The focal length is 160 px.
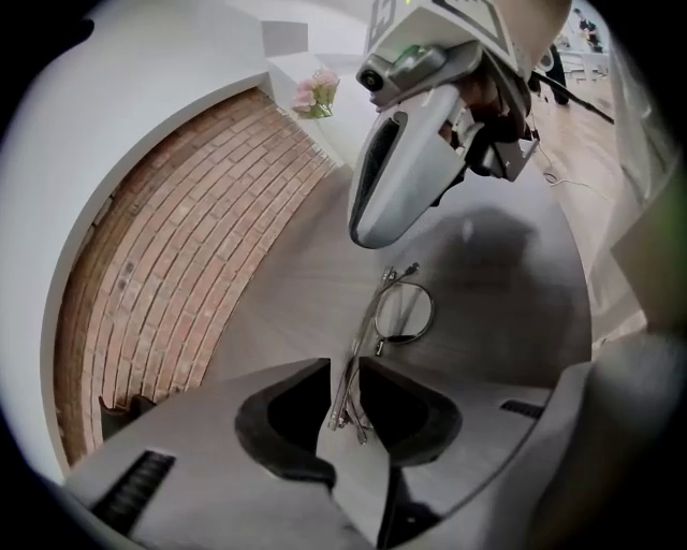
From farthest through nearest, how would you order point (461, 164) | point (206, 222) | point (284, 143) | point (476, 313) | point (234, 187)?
point (284, 143)
point (234, 187)
point (206, 222)
point (476, 313)
point (461, 164)

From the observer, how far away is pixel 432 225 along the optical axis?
171 mm

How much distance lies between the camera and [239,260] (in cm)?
60.3

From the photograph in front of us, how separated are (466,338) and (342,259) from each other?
19.1cm

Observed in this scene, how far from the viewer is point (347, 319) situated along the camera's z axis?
0.585 feet

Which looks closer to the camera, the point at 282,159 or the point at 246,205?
the point at 246,205

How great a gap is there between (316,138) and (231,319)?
1064 mm

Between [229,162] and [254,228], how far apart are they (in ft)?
1.082

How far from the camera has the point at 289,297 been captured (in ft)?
0.979

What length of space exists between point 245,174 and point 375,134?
76.4cm

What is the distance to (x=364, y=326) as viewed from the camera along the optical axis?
160 millimetres

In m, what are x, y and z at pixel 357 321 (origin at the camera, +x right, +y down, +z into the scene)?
(0.014, 0.050, 0.167)

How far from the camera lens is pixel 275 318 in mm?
291

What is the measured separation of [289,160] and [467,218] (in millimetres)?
909

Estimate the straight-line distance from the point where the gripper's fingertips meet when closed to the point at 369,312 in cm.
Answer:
6.0

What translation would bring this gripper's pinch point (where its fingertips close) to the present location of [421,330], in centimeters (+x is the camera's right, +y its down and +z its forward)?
(5.4, -0.8, 1.1)

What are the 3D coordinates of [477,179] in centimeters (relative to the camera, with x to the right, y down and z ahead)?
(17.2, -12.4, 15.8)

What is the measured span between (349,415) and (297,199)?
2.860 feet

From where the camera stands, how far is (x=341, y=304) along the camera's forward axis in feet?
0.646

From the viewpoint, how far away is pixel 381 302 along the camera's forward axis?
0.162 meters

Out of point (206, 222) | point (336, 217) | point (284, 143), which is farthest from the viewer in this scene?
point (284, 143)

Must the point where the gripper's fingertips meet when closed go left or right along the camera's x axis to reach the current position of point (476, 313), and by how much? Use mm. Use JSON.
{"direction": "right", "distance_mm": 88}

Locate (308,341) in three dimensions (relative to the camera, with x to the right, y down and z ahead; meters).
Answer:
(-0.047, 0.086, 0.199)

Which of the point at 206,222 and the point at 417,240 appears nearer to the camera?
the point at 417,240

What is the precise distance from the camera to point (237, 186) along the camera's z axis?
0.577 meters

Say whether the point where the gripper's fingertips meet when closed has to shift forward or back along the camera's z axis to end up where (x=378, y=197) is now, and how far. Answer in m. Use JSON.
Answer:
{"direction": "back", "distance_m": 0.031}

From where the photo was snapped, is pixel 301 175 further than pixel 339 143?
Yes
